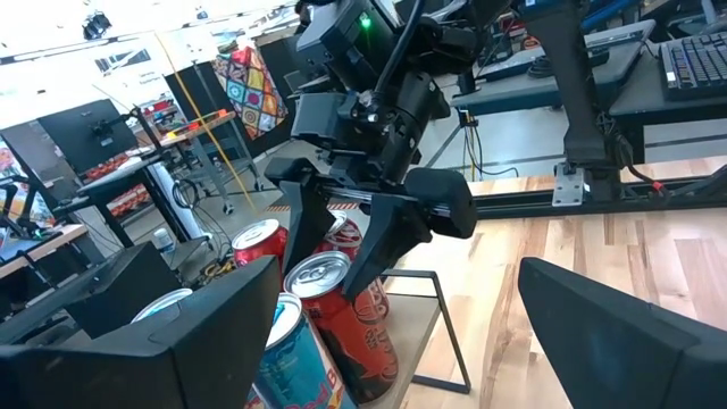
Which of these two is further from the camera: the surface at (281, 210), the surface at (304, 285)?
the surface at (281, 210)
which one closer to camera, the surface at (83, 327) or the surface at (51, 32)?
the surface at (83, 327)
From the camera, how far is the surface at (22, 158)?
3.42 meters
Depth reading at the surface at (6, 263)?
2.04 meters
